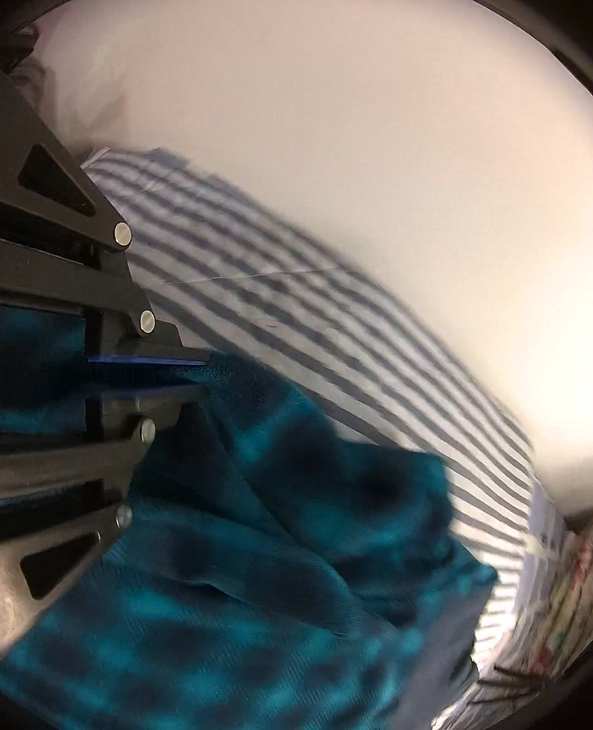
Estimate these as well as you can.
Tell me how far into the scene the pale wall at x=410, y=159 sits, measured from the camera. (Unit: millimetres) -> Roughly 173 mm.
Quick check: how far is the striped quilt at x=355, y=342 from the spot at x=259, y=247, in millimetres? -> Roughly 120 mm.
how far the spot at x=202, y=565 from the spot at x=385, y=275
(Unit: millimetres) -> Roughly 307 mm.
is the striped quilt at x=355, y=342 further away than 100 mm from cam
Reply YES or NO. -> YES.
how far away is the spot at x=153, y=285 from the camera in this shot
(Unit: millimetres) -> Roughly 183 mm.
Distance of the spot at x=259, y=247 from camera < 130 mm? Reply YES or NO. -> NO.
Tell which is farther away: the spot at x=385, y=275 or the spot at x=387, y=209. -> The spot at x=385, y=275.
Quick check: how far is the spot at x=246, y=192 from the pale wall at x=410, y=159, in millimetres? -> Roughly 173 mm.
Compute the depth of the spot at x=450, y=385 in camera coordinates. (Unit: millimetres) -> Roughly 283 mm.
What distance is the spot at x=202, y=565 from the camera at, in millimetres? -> Roughly 109 mm.
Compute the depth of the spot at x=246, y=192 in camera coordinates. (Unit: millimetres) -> Roughly 260 mm.
